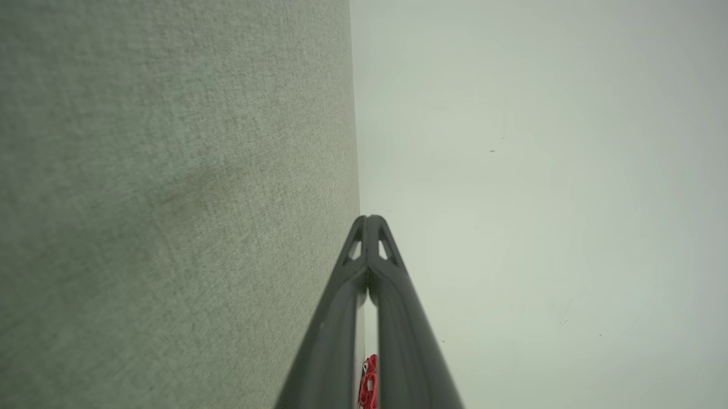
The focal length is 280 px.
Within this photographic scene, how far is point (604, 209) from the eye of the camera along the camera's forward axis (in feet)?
1.242

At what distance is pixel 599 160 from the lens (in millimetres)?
368

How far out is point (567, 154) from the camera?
371mm

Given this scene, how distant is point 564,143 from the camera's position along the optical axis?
370mm
